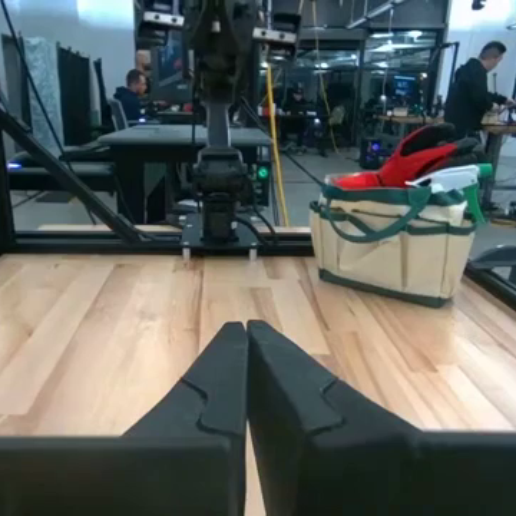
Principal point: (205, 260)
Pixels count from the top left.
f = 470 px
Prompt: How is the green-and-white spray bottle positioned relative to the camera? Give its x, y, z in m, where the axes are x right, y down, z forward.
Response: (0.309, -0.099, 0.554)

